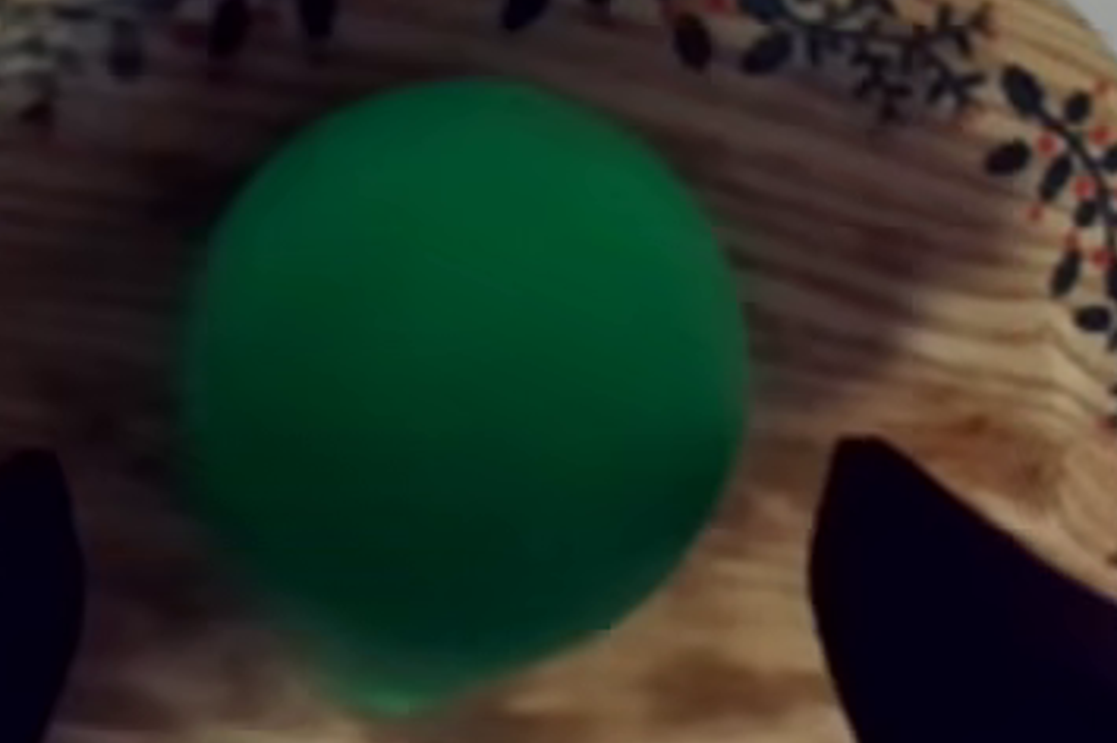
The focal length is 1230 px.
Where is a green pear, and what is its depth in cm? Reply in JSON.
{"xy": [457, 379], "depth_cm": 11.2}
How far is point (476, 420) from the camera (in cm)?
11.3
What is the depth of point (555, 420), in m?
0.11
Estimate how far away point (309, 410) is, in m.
0.12
